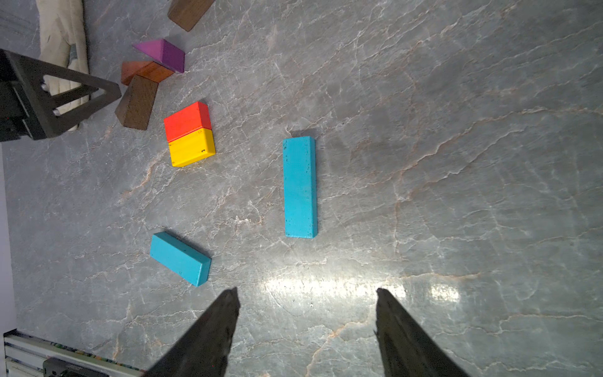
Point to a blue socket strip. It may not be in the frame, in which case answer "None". None
